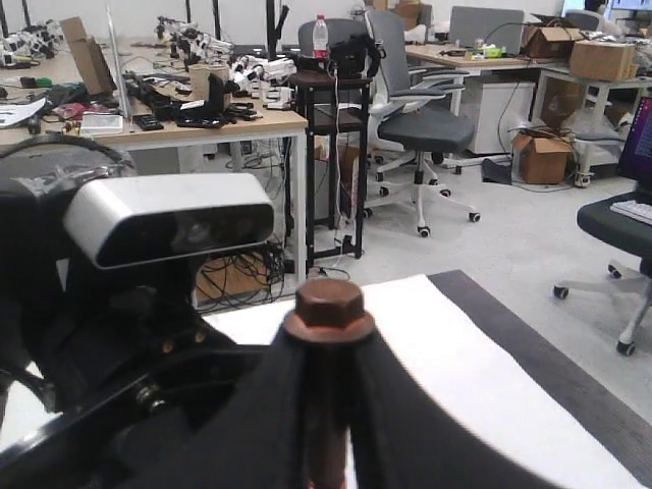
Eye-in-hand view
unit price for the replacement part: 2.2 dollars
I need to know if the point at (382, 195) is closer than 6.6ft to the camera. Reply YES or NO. NO
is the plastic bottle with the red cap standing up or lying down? it's standing upright.
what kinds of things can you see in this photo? there are office chairs, desks covered in equipment, cardboard boxes, cables, a plastic bottle and a reddish-brown hex-headed piece up front.
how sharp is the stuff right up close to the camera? a bit blurry
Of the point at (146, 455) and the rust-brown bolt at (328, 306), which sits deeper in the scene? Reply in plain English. The point at (146, 455) lies farther out.
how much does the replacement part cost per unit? 2.2 dollars
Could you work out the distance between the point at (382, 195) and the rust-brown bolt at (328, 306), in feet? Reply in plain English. Close to 10.0ft.
